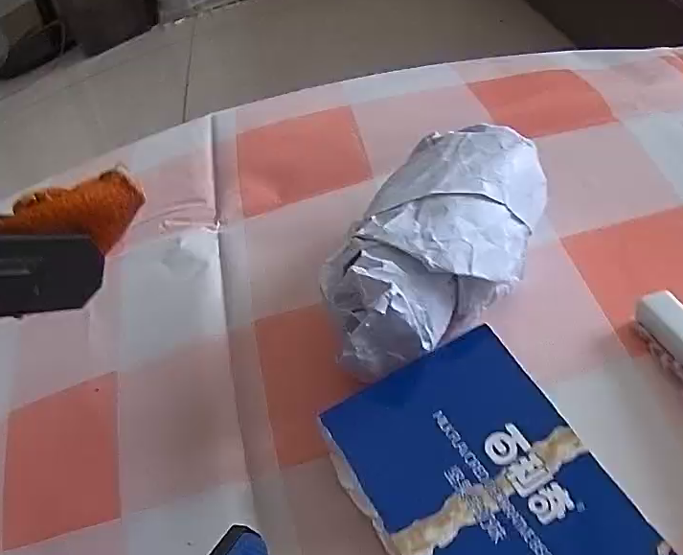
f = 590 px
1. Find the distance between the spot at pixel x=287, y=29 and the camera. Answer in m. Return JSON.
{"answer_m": 1.006}
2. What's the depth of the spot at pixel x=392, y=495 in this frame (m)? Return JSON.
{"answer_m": 0.136}
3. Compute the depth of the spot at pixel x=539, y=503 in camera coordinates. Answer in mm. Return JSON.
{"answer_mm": 126}
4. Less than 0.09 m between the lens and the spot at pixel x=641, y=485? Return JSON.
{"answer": false}
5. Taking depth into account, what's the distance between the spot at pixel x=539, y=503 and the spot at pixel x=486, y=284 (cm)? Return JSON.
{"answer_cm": 6.4}
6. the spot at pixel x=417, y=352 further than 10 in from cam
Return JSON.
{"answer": false}
